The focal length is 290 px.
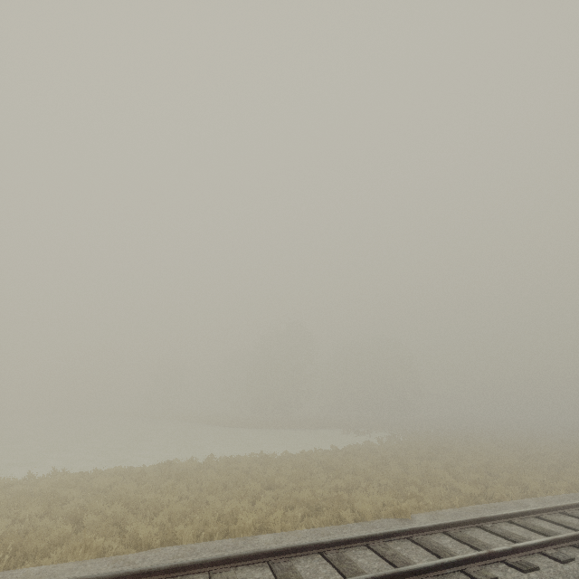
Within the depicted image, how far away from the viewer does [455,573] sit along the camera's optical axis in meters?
5.93

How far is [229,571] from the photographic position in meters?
5.71

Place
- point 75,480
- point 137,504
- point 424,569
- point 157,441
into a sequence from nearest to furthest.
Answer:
1. point 424,569
2. point 137,504
3. point 75,480
4. point 157,441

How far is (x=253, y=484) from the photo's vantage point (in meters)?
11.9

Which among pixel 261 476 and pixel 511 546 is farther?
pixel 261 476

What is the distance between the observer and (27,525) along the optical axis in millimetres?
8375

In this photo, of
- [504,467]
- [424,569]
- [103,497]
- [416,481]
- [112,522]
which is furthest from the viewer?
[504,467]

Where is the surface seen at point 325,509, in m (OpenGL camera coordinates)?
(1.20, -7.41, -9.73)

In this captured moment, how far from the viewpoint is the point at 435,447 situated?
24375 millimetres

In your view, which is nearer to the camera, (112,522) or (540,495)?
(112,522)

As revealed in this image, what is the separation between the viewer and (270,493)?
38.1ft

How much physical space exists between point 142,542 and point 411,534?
22.9ft

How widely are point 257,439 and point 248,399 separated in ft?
113

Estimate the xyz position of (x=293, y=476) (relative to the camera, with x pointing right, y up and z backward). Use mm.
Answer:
(189, -8676, -13445)

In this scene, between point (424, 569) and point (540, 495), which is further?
point (540, 495)

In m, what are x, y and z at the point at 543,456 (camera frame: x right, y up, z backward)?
(18.63, -12.25, -21.25)
